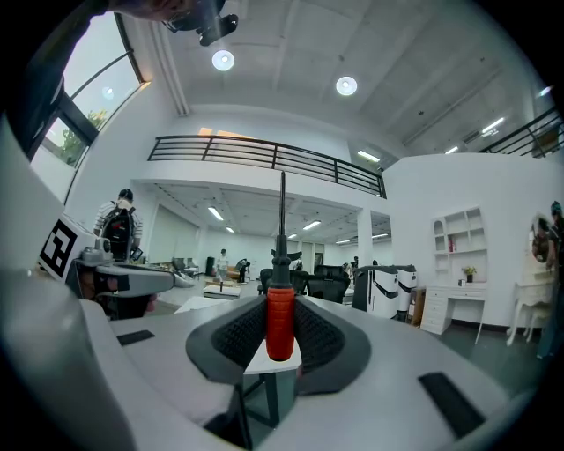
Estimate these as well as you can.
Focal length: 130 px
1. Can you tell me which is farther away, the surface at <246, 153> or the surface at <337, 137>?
The surface at <337, 137> is farther.
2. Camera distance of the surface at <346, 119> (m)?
Depth: 3.18m.
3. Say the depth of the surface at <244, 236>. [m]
The surface at <244, 236> sits about 6.62m away.
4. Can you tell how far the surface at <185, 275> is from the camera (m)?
About 4.51m from the camera.
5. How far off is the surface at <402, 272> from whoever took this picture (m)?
Close to 1.80m.
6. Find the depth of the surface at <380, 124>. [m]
I'd say 3.31m.
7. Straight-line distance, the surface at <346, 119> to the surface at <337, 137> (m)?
Roughly 0.73m in a straight line.
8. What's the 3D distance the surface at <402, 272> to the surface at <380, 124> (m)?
It's about 4.89m.
